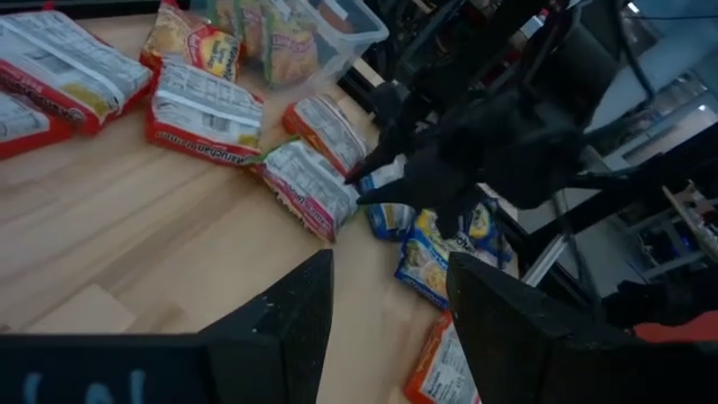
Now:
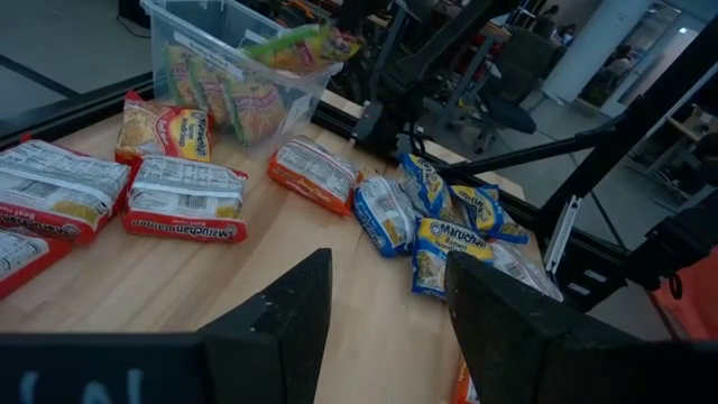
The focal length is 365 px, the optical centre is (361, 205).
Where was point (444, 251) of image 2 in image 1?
[435, 247]
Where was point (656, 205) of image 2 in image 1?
[627, 265]
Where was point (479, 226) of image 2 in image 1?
[471, 232]
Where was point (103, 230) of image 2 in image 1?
[110, 126]
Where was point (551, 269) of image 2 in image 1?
hidden
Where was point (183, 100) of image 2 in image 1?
[219, 21]
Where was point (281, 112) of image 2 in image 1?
[312, 64]
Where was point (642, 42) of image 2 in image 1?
[662, 107]
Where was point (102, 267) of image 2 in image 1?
[99, 163]
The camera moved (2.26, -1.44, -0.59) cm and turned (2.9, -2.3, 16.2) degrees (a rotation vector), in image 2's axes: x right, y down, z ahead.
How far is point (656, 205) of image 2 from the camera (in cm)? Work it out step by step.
Match in image 1: (627, 265)
Lens distortion: small
Corrected for the turn = (627, 265) rotated by (-2.9, 2.3, -16.2) degrees = (660, 204)
Shift in x = 660 - 656 = 4 px, too small to triangulate
Estimated depth ≈ 428.0 cm
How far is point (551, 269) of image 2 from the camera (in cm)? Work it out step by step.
Match in image 1: hidden, so can't triangulate
Estimated depth ≈ 65.2 cm
